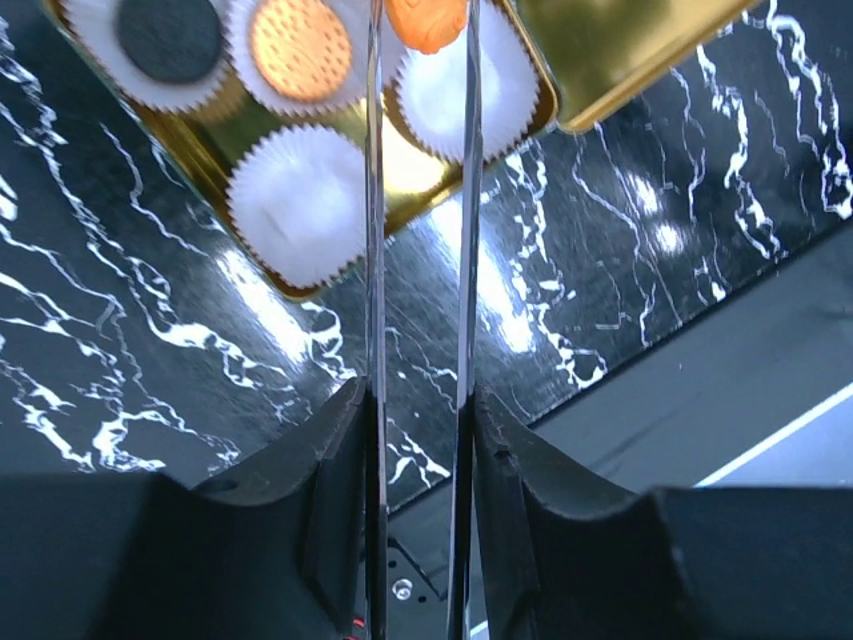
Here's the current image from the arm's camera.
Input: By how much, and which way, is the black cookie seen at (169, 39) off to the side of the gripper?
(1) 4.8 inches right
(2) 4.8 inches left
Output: (2)
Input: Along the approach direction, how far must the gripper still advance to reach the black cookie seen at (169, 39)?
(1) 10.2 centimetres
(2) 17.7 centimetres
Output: (2)
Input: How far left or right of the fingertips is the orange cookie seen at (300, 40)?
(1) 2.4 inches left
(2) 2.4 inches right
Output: (1)
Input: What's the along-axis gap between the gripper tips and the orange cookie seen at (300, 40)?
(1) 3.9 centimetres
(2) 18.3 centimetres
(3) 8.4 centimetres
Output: (2)
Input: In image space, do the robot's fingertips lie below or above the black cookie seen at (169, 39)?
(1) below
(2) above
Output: (1)
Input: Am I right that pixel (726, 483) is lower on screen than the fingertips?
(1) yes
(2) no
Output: (1)
